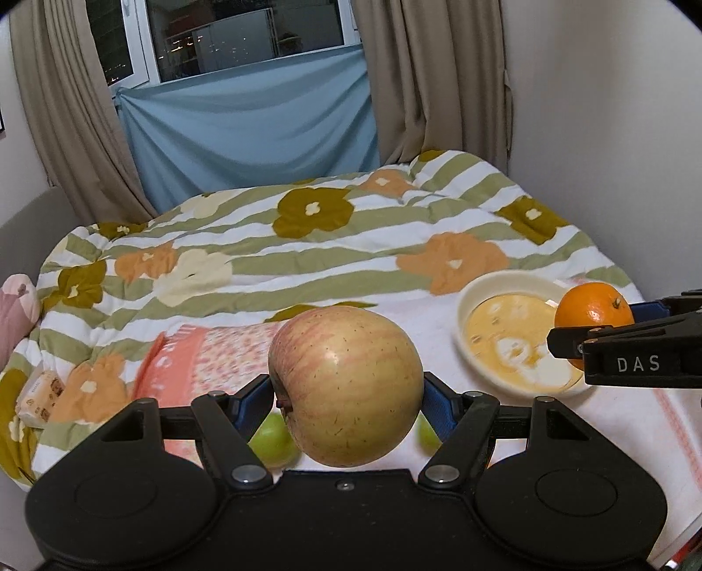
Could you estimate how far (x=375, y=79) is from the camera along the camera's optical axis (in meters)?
1.073

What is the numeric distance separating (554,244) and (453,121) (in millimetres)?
733

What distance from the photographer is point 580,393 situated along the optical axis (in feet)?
0.934

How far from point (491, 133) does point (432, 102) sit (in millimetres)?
394

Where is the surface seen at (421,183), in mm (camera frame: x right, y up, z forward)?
(288, 462, 1167)

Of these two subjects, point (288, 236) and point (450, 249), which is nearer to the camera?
point (450, 249)

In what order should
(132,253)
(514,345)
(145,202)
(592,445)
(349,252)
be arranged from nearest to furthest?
1. (592,445)
2. (514,345)
3. (349,252)
4. (132,253)
5. (145,202)

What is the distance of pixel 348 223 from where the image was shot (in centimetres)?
90.8

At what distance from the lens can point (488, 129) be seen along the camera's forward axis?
4.139ft

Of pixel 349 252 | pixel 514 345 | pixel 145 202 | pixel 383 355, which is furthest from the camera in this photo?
pixel 145 202

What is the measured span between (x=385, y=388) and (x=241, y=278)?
0.769 m

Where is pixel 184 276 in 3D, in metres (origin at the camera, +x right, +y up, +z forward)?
(-0.470, 0.084, 0.869)

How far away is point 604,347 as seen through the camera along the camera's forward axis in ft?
0.349

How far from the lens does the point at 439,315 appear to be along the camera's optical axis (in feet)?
1.332

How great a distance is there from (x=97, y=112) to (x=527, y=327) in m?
1.642

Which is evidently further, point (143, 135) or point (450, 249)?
point (143, 135)

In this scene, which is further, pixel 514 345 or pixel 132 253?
pixel 132 253

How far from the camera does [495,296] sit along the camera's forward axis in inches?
15.92

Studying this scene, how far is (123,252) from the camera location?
3.103 feet

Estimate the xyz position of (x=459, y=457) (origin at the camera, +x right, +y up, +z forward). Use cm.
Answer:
(2.6, -3.5, 6.7)

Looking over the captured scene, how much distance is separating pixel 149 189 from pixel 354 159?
1026 mm

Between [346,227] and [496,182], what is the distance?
57.7 centimetres

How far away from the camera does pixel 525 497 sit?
0.048 meters
